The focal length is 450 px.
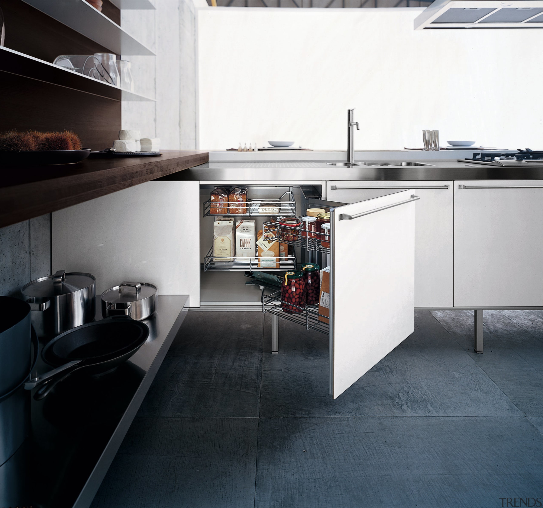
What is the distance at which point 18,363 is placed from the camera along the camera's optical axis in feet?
3.29

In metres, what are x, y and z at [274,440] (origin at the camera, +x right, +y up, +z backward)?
(0.01, -0.66, -1.60)

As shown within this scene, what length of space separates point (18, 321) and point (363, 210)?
1068 millimetres

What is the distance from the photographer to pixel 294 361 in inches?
87.0

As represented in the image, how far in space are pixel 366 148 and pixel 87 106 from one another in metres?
4.27

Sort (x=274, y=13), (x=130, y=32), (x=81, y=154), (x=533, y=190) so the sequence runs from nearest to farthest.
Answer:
(x=81, y=154)
(x=533, y=190)
(x=130, y=32)
(x=274, y=13)

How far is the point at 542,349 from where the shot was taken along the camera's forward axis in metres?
2.32

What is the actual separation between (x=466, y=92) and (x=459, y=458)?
18.4 feet

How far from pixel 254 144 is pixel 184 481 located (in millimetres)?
4990

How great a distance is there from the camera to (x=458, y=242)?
7.40ft

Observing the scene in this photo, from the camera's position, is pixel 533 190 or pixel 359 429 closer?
pixel 359 429

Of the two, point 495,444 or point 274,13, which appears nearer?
point 495,444

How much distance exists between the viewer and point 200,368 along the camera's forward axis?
2.13 metres

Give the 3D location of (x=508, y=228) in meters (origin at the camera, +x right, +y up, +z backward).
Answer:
(1.16, 0.12, -2.23)

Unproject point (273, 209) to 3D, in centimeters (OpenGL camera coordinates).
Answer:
(1, 23, -234)

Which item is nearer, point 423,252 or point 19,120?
point 19,120

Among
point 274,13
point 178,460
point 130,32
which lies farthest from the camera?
point 274,13

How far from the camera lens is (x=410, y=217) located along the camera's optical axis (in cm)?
194

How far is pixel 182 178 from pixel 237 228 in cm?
46

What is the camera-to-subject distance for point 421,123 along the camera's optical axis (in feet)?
19.8

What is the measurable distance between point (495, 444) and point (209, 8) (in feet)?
19.0

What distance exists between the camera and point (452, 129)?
6.02 m

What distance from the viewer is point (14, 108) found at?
5.39 ft
